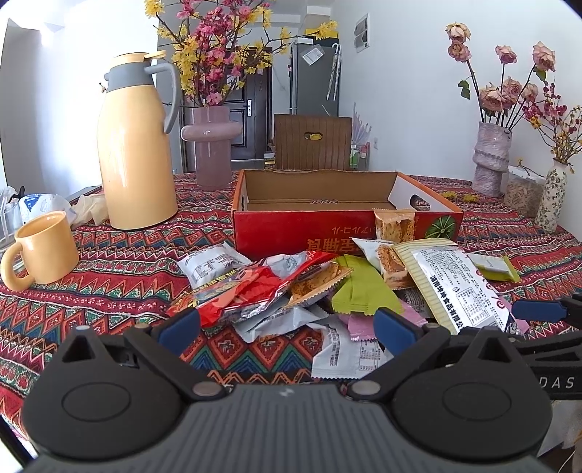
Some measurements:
Which one is farther, camera-wise: point [378, 353] or point [88, 305]?
point [88, 305]

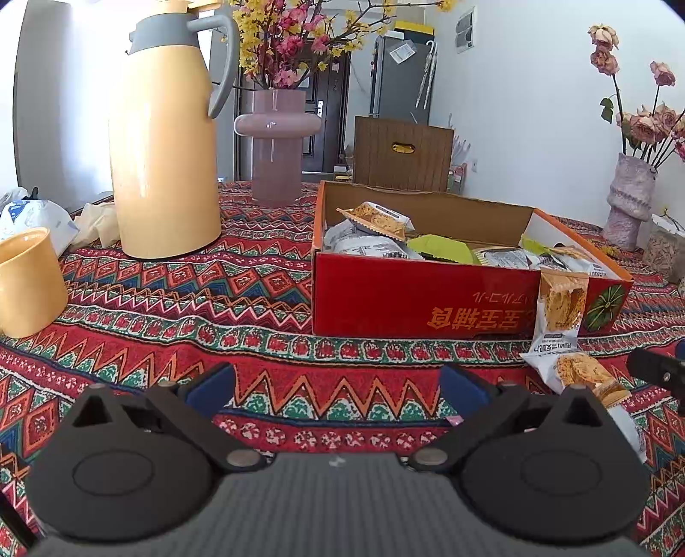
Which one is farther, camera-wise: point [586, 395] or point [114, 352]?
point [114, 352]

